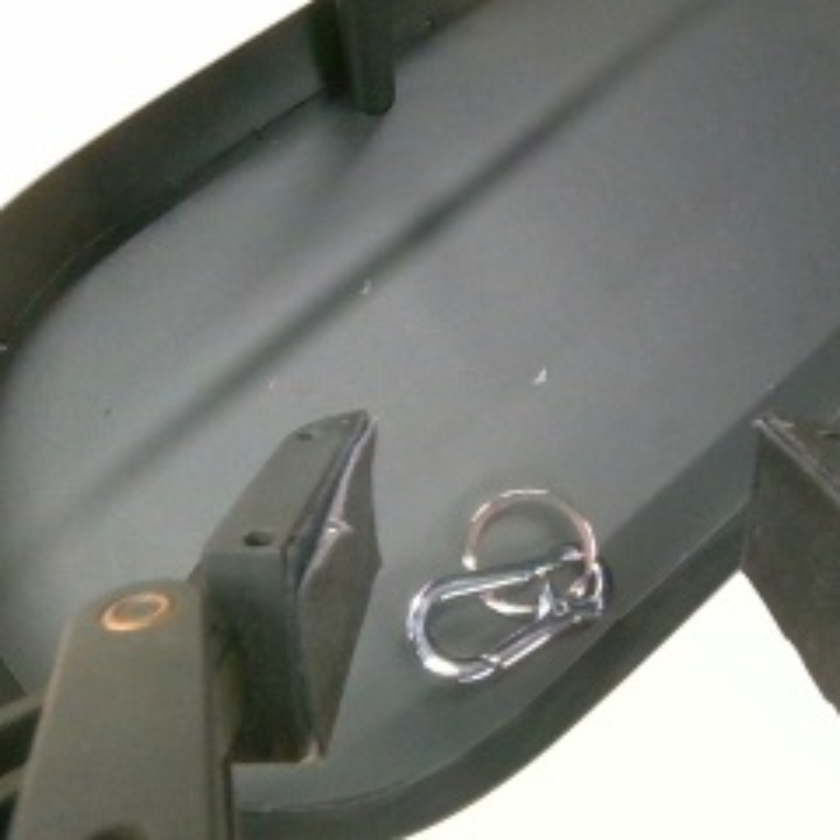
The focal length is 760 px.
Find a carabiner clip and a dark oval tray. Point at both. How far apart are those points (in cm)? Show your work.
Carabiner clip: pixel (575, 607), depth ≈ 17.7 cm
Dark oval tray: pixel (684, 218), depth ≈ 20.3 cm
Difference across the image ≈ 10.3 cm
Depth difference = 20.3 - 17.7 = 2.6 cm
Distance = √(difference across the image² + depth difference²) = √(10.3² + 2.6²) = 10.6 cm
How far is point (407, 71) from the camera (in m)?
0.201
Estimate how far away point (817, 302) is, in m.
0.203
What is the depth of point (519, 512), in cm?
18.2
